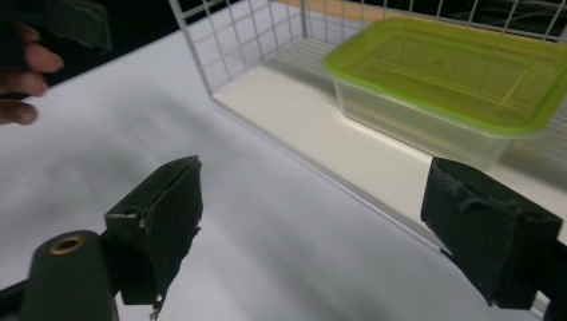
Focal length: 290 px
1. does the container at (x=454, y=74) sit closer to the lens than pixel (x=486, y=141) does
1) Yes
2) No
2
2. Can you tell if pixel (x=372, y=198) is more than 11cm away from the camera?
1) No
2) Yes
2
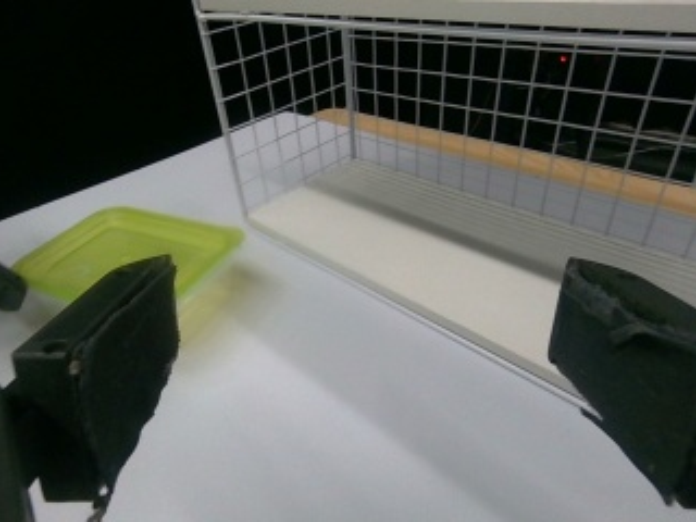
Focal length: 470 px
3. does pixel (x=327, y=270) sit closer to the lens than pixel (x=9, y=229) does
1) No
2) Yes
2
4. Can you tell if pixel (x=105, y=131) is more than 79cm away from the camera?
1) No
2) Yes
2
